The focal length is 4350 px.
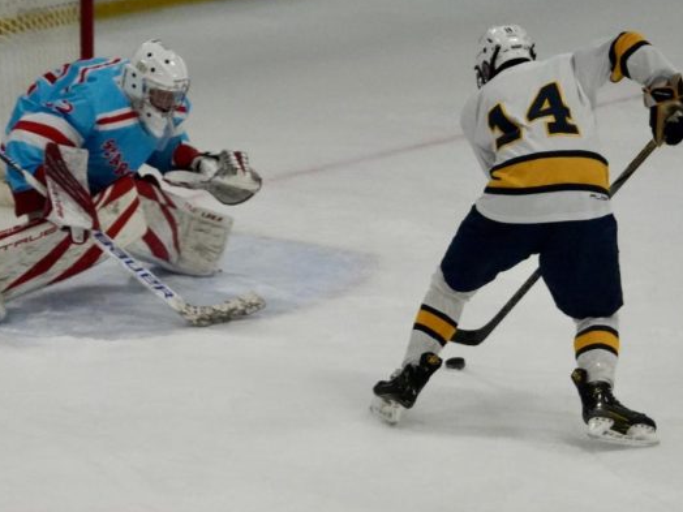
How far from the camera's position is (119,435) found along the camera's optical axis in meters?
8.85

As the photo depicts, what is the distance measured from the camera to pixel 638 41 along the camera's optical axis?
886cm

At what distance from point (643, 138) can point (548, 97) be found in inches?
217

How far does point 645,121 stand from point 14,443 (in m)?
6.20

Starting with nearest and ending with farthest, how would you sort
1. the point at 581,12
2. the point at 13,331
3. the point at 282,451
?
the point at 282,451 < the point at 13,331 < the point at 581,12

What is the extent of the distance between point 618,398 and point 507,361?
23.6 inches

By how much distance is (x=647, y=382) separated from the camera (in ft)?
31.3

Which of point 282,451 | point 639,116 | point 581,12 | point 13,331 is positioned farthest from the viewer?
point 581,12

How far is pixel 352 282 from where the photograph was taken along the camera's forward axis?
1105 cm

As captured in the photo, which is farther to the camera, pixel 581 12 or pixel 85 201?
pixel 581 12

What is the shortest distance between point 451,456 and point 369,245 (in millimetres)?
3085

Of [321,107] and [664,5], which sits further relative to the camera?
[664,5]

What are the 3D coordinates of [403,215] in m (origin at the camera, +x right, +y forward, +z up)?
(0.17, 12.29, 0.11)

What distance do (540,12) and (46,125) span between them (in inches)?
322

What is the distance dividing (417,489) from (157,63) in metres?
2.18

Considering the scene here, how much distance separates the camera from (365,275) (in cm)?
1116

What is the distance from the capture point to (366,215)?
1228 centimetres

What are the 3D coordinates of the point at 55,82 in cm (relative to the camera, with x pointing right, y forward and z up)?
(-69, 1050, 42)

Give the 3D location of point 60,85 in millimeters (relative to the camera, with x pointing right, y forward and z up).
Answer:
(-677, 10461, 412)

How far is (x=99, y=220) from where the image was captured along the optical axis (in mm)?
10534

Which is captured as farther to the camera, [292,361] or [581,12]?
[581,12]

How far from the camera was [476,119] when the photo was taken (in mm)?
8943

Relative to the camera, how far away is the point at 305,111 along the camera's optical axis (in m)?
15.0
